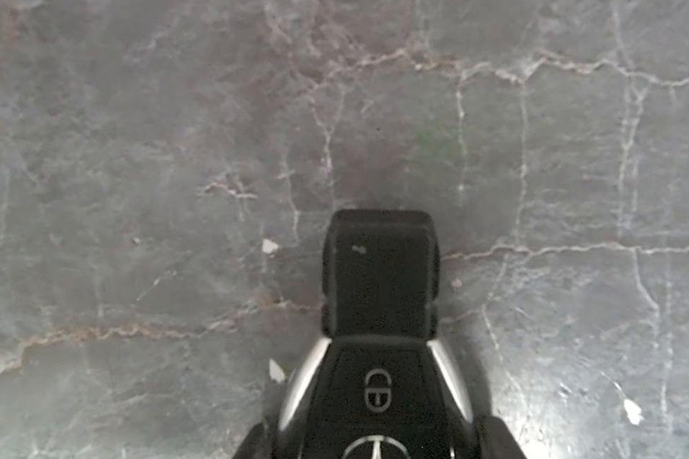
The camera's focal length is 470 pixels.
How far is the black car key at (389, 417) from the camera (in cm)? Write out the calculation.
True size ≈ 3.4 cm
Edges: (280, 417), (472, 417)
Apparent size = 472 − 280 = 192 px
Depth = focal length × true size ÷ apparent size = 470 × 3.4 ÷ 192 = 8.3 cm
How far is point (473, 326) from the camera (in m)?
0.090
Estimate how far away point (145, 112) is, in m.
0.084
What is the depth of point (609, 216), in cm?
8.7
